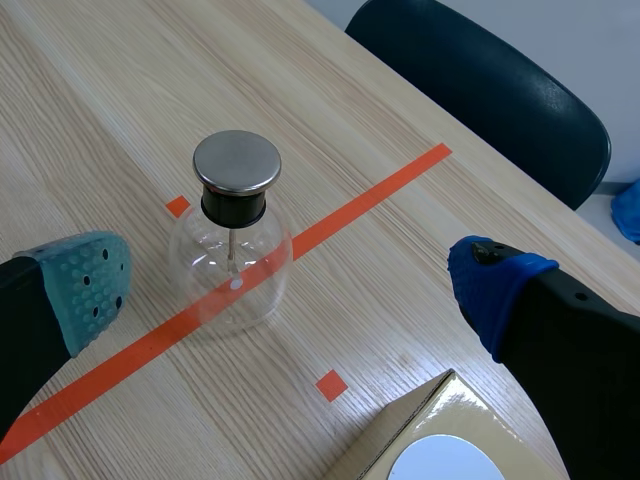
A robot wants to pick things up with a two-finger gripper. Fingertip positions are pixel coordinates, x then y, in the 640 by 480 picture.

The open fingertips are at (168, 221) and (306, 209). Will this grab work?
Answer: Yes

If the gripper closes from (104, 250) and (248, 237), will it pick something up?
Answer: No

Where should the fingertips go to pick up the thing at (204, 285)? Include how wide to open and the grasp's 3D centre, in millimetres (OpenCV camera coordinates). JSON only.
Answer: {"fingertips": [[183, 182], [284, 216]], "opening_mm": 66, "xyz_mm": [-57, -24, 242]}

